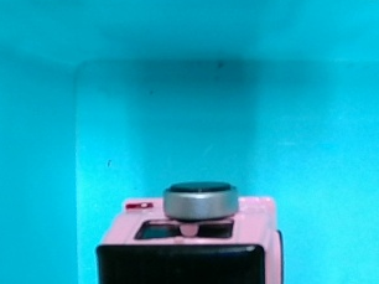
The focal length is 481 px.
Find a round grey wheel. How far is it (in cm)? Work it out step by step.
Location: (201, 200)
Opposite edges: (163, 203), (238, 200)
Size in pixels = √((238 − 163)² + (203 − 200)²) = 75 px
Actual size ≈ 1.9 cm
Distance from the camera = focal length × actual size ÷ size in pixels = 481 × 1.9 ÷ 75 = 12.2 cm
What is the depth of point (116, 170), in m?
0.206
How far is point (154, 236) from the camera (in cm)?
11.6
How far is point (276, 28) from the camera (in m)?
0.151
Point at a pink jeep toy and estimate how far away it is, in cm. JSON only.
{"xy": [257, 230], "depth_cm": 11.4}
